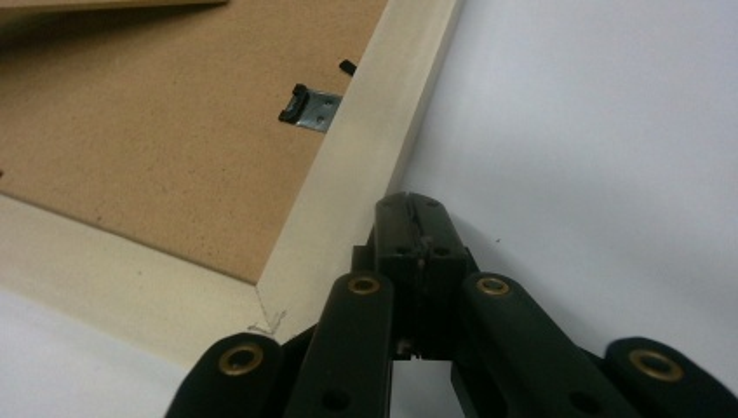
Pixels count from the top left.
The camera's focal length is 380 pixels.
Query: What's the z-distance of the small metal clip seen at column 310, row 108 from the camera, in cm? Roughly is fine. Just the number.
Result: 14
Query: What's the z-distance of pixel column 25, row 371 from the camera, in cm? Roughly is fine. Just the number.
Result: 12
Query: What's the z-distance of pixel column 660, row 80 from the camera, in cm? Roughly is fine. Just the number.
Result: 13
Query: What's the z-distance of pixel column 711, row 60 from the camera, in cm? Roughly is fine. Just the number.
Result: 13
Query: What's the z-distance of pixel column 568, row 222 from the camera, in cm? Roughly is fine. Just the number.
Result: 11
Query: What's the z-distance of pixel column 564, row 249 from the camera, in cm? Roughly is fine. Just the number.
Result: 11
